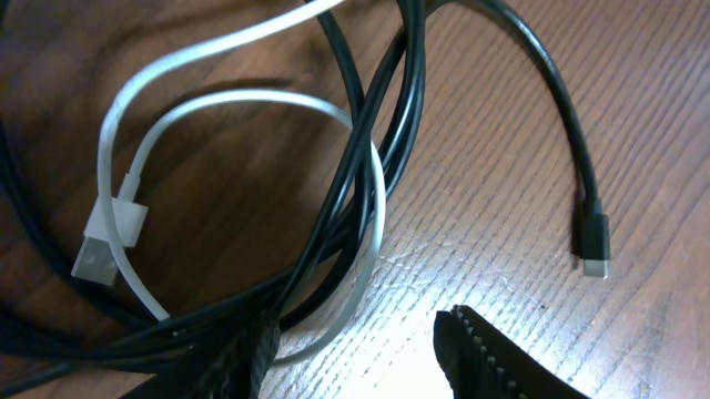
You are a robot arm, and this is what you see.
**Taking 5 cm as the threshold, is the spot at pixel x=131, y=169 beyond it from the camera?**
yes

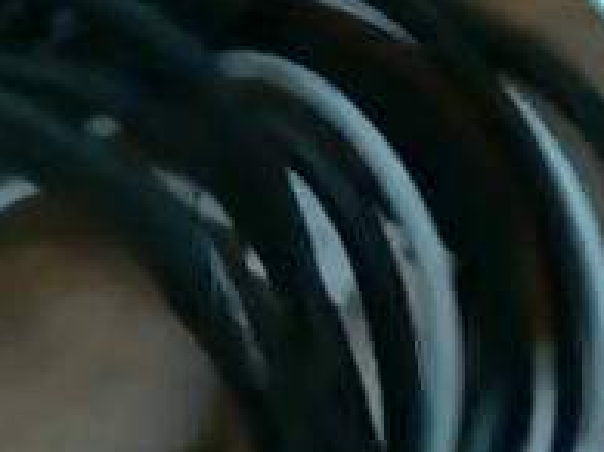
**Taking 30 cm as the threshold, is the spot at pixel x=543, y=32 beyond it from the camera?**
no

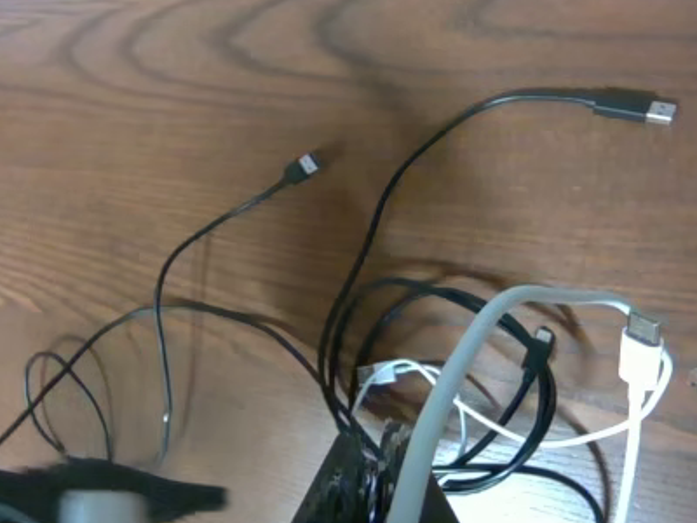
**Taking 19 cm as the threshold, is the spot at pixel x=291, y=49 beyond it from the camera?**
yes

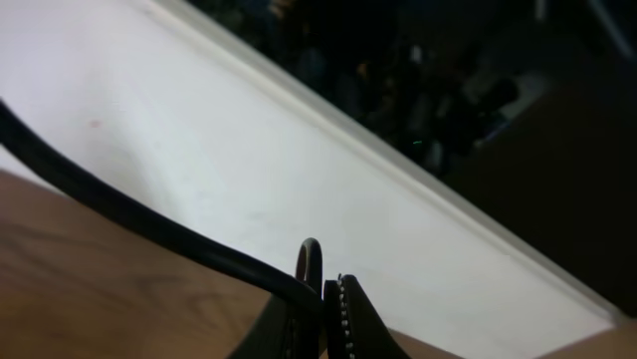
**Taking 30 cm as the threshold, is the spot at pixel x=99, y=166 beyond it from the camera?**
yes

